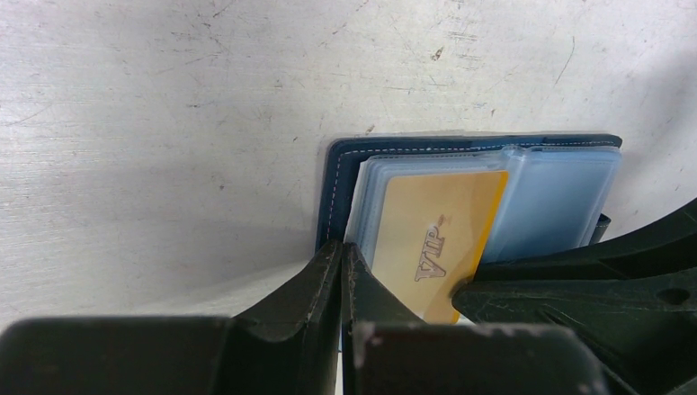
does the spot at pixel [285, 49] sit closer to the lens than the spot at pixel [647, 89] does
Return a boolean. true
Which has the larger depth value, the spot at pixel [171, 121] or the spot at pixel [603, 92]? the spot at pixel [603, 92]
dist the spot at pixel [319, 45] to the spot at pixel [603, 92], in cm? ~14.0 cm
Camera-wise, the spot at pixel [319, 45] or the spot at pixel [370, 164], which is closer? the spot at pixel [319, 45]
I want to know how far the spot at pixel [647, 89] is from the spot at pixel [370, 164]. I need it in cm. ~15.6 cm
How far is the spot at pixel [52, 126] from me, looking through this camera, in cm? ~9.6 cm
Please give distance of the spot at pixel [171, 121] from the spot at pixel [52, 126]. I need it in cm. ~2.7 cm
